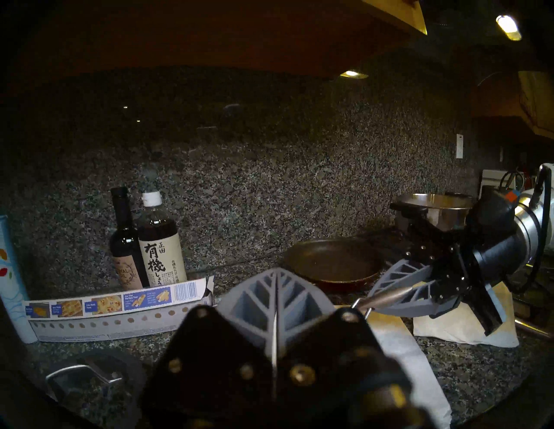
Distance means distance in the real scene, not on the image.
- Let me check the distance from pixel column 324, row 262 to pixel column 351, row 25.
- 18.6 inches
- Say how far pixel column 141, row 303 is from pixel column 455, row 97.
- 51.2 inches
- Estimate the distance that separates pixel column 207, row 13 and pixel column 293, row 163.
- 14.0 inches
- I'd like to know which is nearer the camera: pixel column 293, row 163 or pixel column 351, row 25.
- pixel column 351, row 25
- Please tell me the depth of pixel column 324, row 262 as seen from the camera.
- 18.8 inches
- Given pixel column 339, row 83 and pixel column 141, row 303, return the one closer to the camera.
- pixel column 141, row 303
